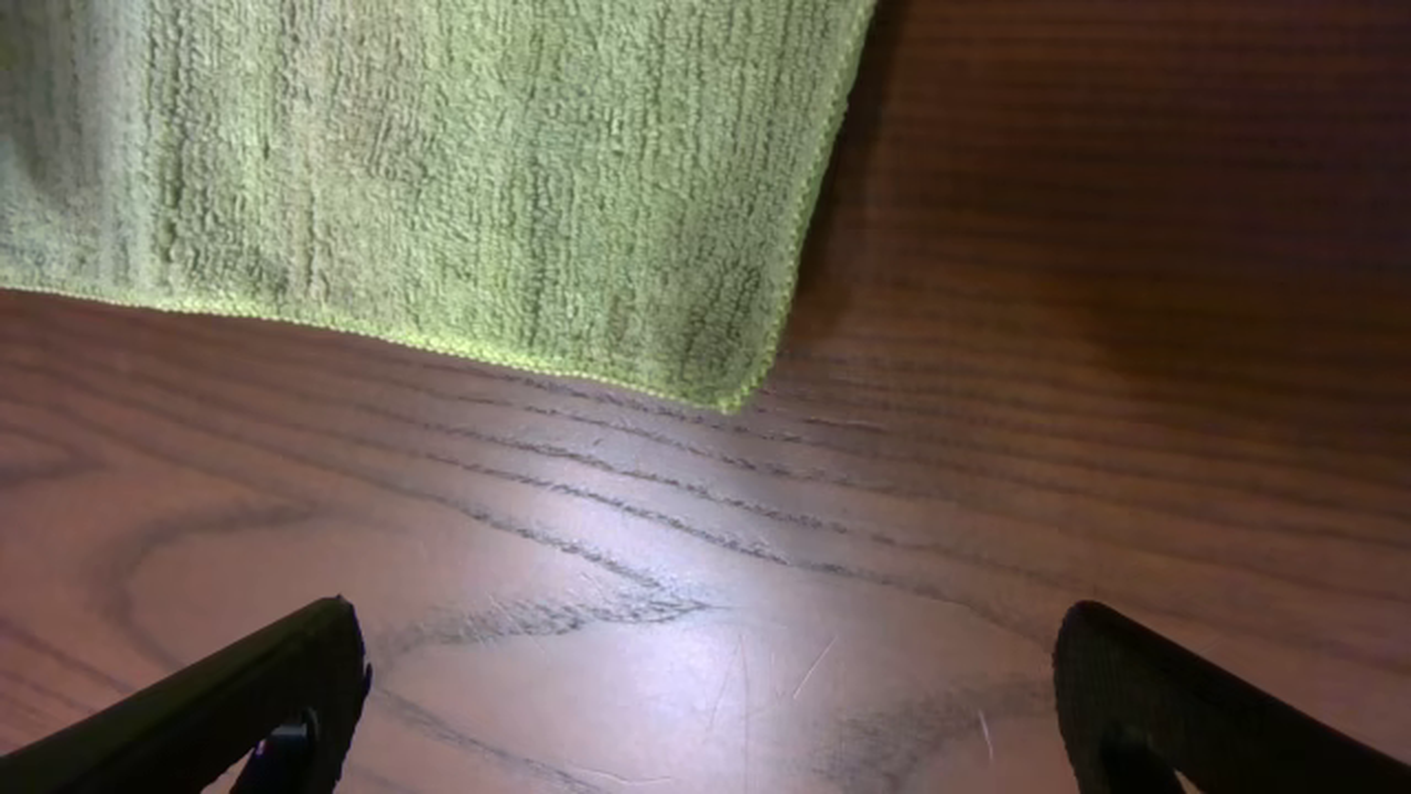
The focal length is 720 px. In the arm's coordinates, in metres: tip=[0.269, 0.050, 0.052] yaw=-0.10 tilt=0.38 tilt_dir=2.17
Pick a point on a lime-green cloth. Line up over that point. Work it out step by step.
Lime-green cloth: at (492, 179)
Where the gripper would land: (774, 511)
Error right in the image: about -0.066 m
Error up in the image: about 0.073 m
Image right, in the arm's axes = (cos(yaw), sin(yaw)) = (cos(-0.10), sin(-0.10)) = (0.995, -0.100)
Image up, in the arm's axes = (-sin(yaw), cos(yaw)) = (0.100, 0.995)
Move = error right * image right + error up * image up = -0.066 * (0.995, -0.100) + 0.073 * (0.100, 0.995) = (-0.058, 0.079) m
Target = tip + move = (0.269, 0.050) + (-0.058, 0.079) = (0.211, 0.129) m
Distance to move = sqrt((-0.058)^2 + 0.079^2) = 0.098 m
Lined up before moving (within 0.02 m)? 0.098 >= 0.02, so no
